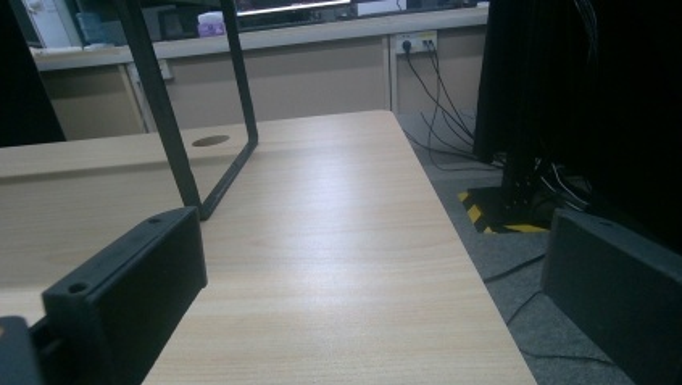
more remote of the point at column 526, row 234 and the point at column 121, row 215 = point at column 526, row 234
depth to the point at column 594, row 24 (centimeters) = 100.0
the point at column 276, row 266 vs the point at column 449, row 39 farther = point at column 449, row 39
